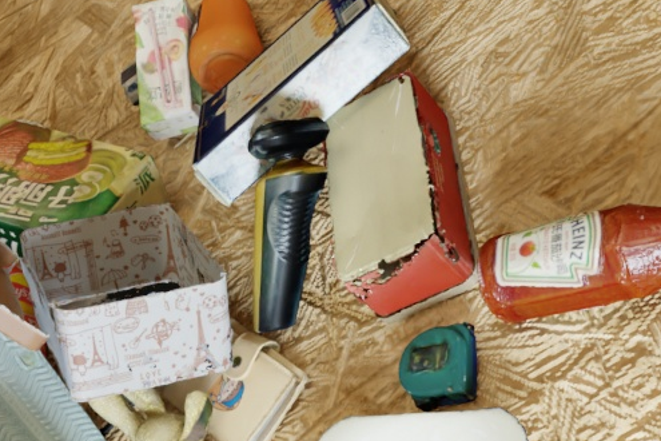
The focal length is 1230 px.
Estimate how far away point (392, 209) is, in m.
0.835
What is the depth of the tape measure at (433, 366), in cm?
81.4
